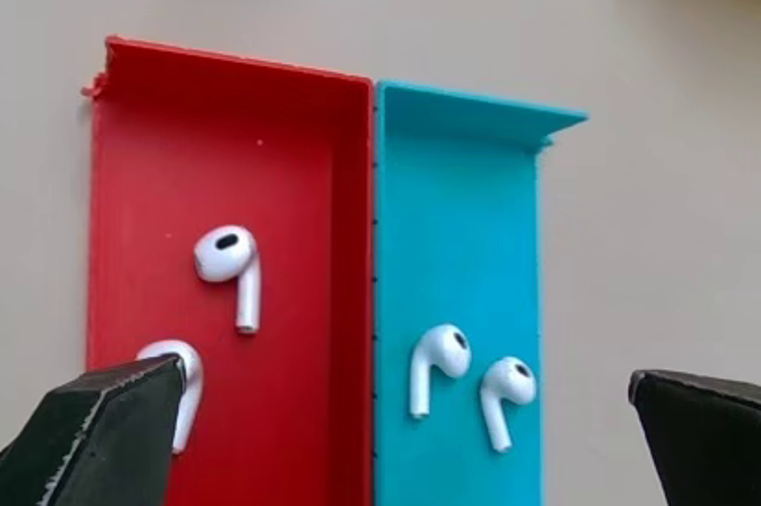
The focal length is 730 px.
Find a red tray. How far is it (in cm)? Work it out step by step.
Location: (209, 140)
Edges: (89, 336), (371, 336)
Span in the image = 371 - 89 = 282 px
Actual span: about 7.7 cm
Distance from the camera = focal length * actual span / span in the image = 730 * 7.7 / 282 = 19.9 cm
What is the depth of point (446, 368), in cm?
22.6
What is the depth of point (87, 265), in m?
0.20
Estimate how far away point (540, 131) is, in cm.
23.8
